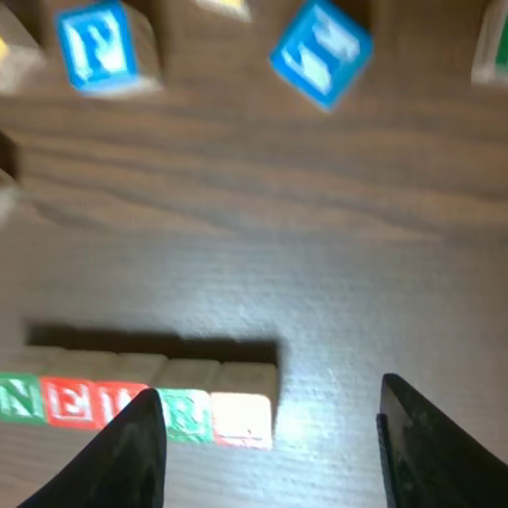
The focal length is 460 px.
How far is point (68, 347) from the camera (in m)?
0.264
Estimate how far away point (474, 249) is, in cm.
21.5
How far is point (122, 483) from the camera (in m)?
0.069
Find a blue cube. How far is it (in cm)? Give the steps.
Pixel: (323, 50)
Edge pixels: (289, 27), (355, 77)
Size in the image = √((355 − 289)² + (77 − 27)²) = 83 px
Physical size ≈ 3.2 cm
Distance = focal length × physical size ÷ size in the image = 460 × 3.2 ÷ 83 = 17.7 cm
